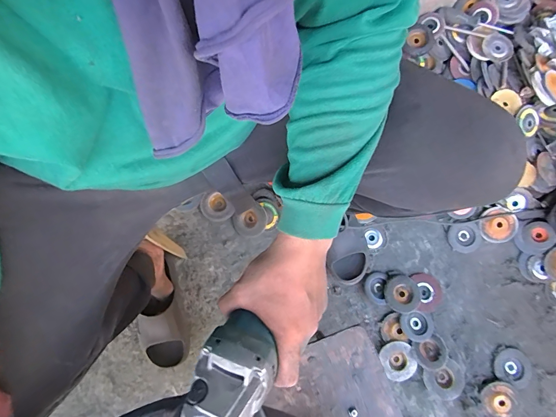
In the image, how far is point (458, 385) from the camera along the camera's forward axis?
795mm

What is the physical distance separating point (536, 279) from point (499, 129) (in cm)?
77.1

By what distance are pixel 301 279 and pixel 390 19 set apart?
0.24 meters

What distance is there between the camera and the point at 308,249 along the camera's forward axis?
0.31 metres

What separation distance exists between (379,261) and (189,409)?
711 millimetres

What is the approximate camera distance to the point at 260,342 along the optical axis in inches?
11.37

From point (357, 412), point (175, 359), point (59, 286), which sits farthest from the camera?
point (175, 359)

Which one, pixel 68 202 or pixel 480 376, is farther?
pixel 480 376

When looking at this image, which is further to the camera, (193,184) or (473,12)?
(473,12)

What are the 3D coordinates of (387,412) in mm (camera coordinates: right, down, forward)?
(142, 264, 417)

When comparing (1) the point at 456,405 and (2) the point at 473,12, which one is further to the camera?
(2) the point at 473,12

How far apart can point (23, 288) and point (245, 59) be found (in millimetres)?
321

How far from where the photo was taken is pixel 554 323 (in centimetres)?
84.3

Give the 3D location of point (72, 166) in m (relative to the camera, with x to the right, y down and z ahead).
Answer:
(-0.160, -0.033, 0.255)

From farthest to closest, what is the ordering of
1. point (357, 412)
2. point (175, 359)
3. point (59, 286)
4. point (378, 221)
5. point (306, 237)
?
point (378, 221) > point (175, 359) > point (357, 412) > point (59, 286) > point (306, 237)

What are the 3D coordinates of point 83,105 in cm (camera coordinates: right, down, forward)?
(-13.9, -7.4, 23.4)

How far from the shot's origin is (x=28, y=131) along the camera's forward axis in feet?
0.72

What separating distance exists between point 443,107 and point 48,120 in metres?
0.35

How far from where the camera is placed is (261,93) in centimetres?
18.3

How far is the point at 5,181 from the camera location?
0.32 metres

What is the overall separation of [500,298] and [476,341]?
13.7cm

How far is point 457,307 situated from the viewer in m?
0.85

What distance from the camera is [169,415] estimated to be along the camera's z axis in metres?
0.30
